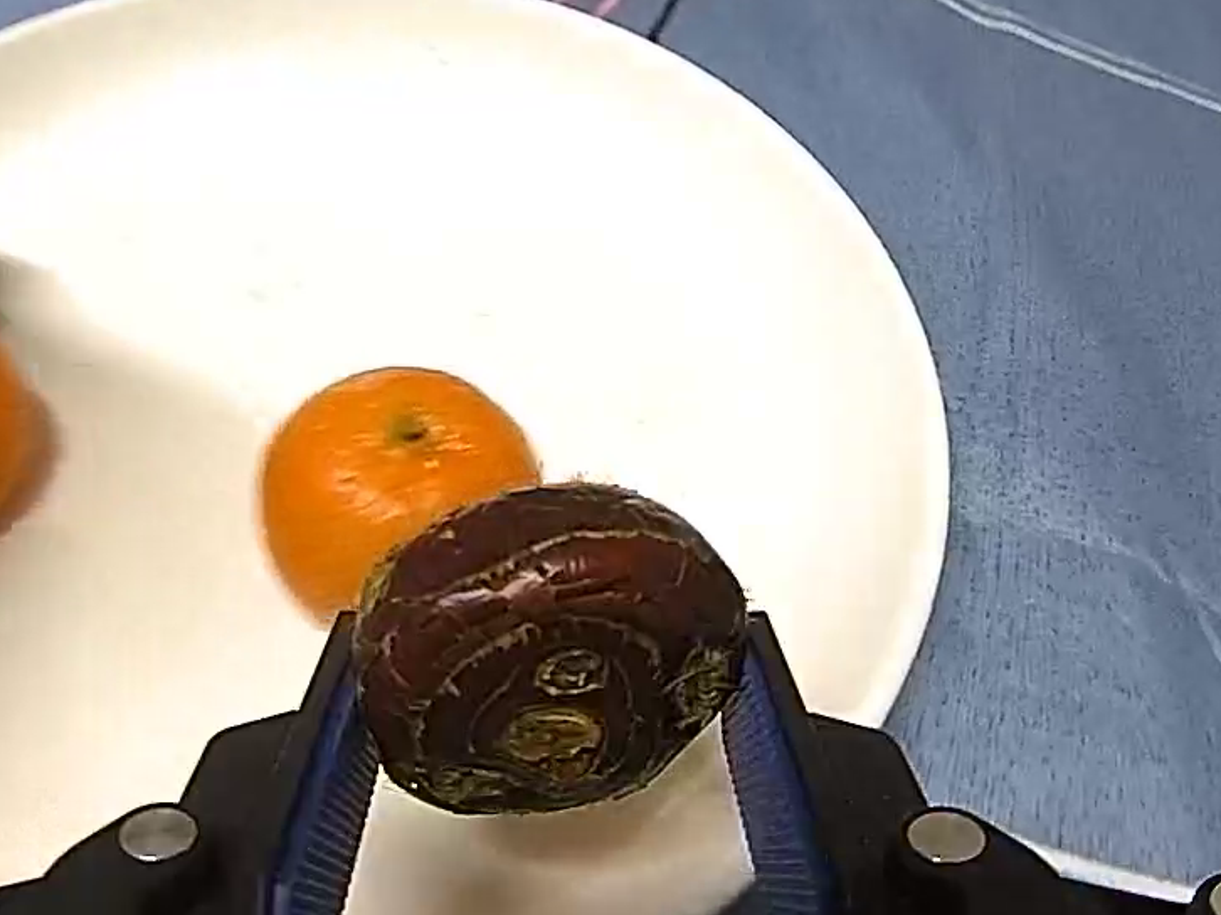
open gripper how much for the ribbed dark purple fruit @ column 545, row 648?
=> 39 mm
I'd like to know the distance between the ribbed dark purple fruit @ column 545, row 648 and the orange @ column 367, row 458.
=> 62 mm
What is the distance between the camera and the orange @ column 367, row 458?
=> 150 mm
